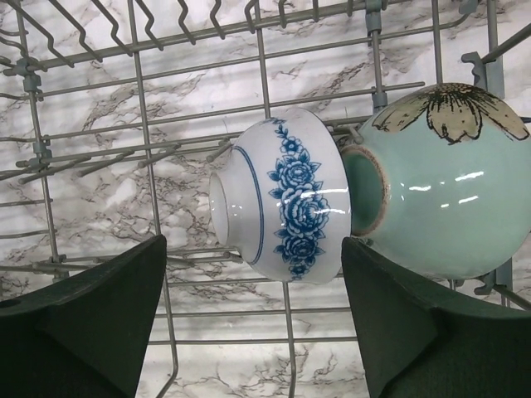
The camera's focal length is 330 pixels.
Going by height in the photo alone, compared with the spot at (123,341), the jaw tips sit higher.
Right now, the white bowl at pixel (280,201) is 3.2 centimeters from the gripper tips.
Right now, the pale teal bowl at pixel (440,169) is 9.6 centimeters from the gripper tips.
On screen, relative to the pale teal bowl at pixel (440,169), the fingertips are lower.
